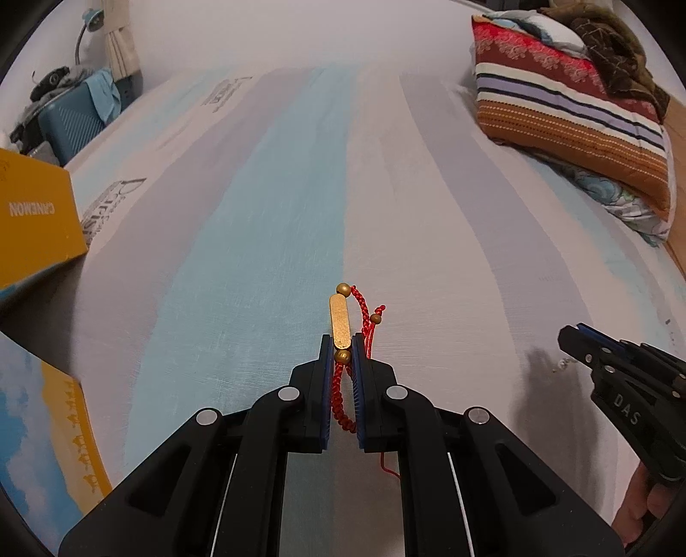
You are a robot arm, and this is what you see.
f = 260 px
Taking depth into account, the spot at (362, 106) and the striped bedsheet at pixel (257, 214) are 18 in apart.
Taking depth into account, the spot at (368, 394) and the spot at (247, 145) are 17 in apart.
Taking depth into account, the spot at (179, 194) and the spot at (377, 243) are 10 in apart.
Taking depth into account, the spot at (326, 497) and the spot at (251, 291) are 6 in apart.
